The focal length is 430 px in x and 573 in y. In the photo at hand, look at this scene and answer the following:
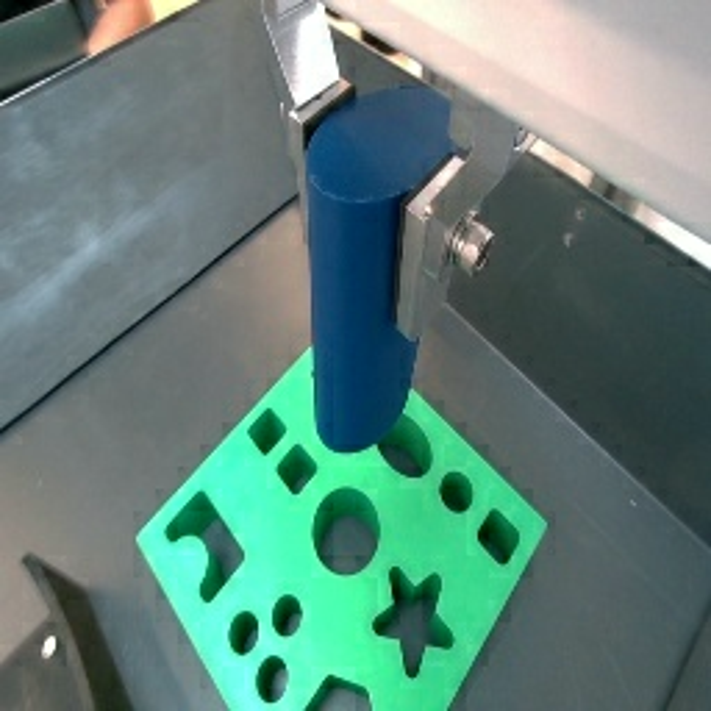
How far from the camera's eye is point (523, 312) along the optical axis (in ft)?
1.41

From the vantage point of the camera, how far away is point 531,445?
0.42 metres

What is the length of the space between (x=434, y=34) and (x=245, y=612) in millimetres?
315

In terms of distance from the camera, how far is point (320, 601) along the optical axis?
31.6cm

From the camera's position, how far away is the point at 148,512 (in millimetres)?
403

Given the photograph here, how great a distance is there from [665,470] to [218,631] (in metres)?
0.38

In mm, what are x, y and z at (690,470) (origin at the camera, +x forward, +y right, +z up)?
(356, 284, -72)

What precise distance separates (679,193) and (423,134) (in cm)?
7.5

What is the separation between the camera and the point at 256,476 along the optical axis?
36.1 cm

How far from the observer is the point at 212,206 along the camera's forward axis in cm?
58.2

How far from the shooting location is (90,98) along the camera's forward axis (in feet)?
2.07

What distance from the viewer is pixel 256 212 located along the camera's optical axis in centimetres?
57.4

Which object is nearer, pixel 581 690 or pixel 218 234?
pixel 581 690

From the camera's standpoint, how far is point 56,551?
0.39 metres

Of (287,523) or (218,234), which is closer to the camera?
(287,523)

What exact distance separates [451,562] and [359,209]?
0.27 m

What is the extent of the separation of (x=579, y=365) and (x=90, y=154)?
693 mm

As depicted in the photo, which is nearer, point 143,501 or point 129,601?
point 129,601

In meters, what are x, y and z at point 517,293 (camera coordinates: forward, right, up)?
(0.429, 0.169, 0.046)

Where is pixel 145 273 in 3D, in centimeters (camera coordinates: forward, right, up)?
(53.6, -25.1, 7.6)

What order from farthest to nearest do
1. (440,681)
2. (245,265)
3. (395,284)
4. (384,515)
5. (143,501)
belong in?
1. (245,265)
2. (143,501)
3. (384,515)
4. (440,681)
5. (395,284)

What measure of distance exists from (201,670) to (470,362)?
0.33 meters

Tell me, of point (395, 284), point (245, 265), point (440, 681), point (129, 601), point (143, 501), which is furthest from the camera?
point (245, 265)
